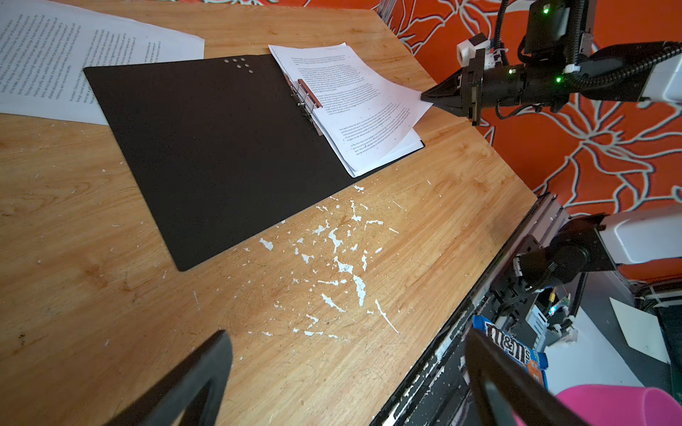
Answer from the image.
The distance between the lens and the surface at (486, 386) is 3.2 in.
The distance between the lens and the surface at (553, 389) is 14.5 in.
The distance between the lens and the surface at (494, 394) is 3.1 in.
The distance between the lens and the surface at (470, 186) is 20.8 in.
